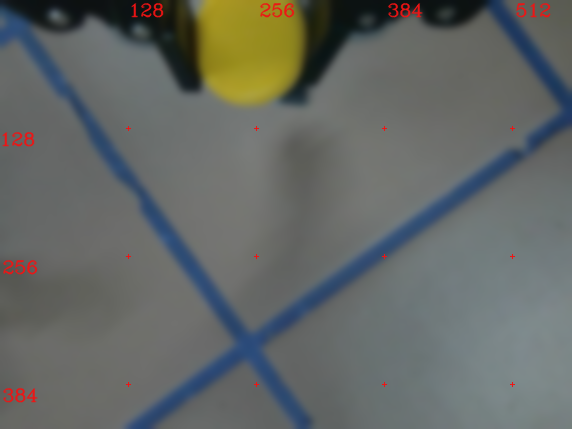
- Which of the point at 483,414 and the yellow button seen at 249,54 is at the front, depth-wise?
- the yellow button seen at 249,54
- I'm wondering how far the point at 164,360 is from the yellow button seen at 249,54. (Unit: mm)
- 185 mm
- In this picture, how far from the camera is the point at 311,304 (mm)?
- 246 mm
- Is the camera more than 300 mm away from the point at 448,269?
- no
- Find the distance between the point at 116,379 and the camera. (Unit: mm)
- 246 mm
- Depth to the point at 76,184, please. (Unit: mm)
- 248 mm
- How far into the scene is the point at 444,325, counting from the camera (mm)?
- 246 mm
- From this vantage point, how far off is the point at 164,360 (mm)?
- 246 mm
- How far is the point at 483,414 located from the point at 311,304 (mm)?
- 122 mm
